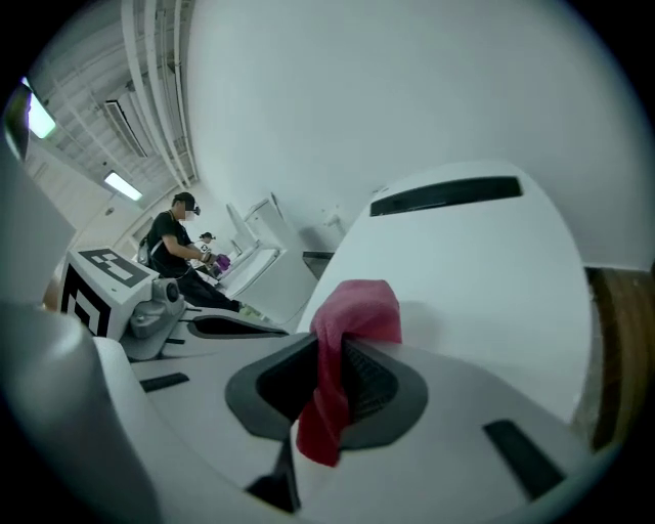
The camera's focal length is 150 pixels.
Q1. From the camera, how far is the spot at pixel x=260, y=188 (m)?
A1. 1.316

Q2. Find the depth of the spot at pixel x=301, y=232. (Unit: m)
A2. 1.394

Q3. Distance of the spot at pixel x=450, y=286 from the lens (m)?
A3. 0.143

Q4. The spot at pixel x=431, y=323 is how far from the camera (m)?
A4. 0.132

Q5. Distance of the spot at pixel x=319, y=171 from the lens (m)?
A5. 0.771

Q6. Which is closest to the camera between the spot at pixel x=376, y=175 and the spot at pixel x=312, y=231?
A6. spot at pixel x=376, y=175

